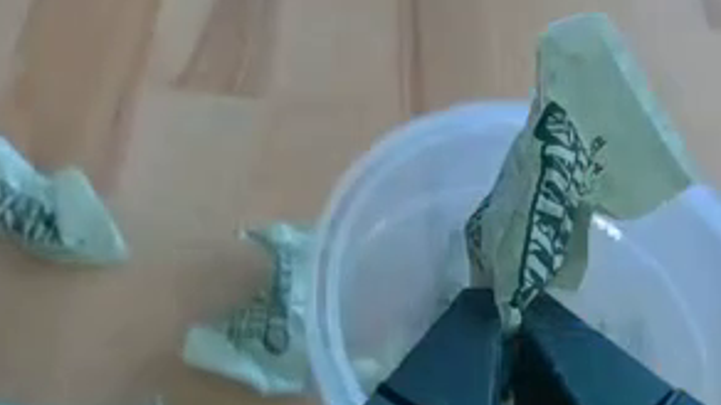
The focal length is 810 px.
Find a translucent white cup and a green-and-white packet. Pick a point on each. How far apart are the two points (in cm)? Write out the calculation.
Translucent white cup: pixel (682, 290), depth ≈ 20.0 cm
Green-and-white packet: pixel (35, 208), depth ≈ 23.2 cm
Gap across the image ≈ 17.9 cm
Depth gap = 23.2 − 20.0 = 3.2 cm
Straight-line distance = √(gap across the image² + depth gap²) = √(17.9² + 3.2²) = 18.2 cm
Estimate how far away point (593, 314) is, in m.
0.218
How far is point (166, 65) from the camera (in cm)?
28.4
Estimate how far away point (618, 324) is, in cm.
21.5
